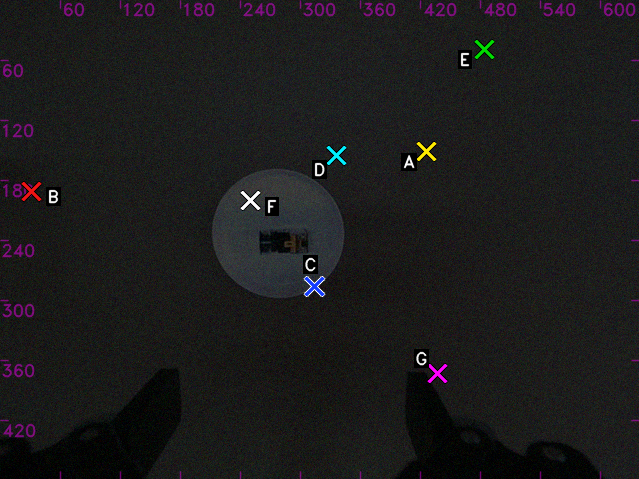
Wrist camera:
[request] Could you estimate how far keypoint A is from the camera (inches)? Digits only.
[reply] 21.3
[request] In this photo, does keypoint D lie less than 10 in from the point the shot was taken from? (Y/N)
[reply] N
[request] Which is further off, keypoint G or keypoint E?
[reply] keypoint G
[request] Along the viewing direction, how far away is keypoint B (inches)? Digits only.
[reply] 21.4
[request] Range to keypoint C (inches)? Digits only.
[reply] 22.0
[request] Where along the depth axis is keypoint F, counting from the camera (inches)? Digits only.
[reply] 21.6
